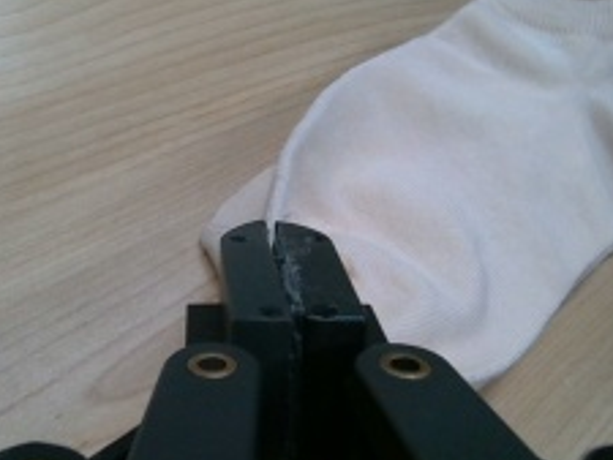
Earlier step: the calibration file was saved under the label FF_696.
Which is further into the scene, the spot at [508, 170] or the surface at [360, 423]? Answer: The spot at [508, 170], I'd say.
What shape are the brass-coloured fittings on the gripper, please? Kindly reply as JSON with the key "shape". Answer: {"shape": "round"}
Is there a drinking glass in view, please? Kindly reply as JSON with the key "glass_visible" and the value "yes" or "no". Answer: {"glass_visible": "no"}
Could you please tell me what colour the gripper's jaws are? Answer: The gripper's jaws are black.
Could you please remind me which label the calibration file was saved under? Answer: The calibration file was saved under the label FF_696.
